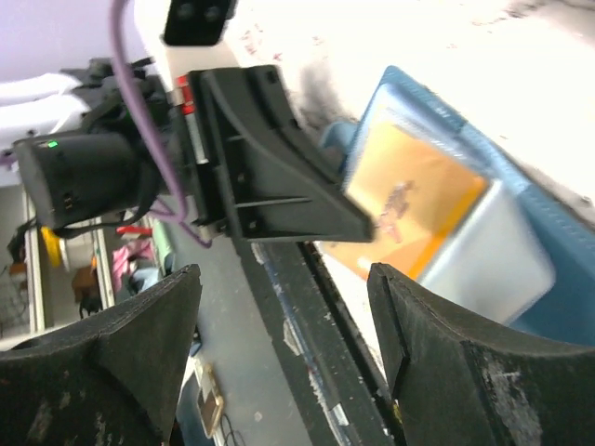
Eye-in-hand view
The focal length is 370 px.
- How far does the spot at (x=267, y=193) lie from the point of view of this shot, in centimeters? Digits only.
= 21.3
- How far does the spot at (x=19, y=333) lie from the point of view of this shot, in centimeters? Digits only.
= 189.3
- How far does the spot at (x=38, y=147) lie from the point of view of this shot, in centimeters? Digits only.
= 21.2
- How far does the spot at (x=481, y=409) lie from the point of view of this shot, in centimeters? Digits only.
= 6.1
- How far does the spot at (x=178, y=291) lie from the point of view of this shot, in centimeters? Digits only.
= 12.4
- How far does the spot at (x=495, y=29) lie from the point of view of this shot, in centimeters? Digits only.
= 14.4
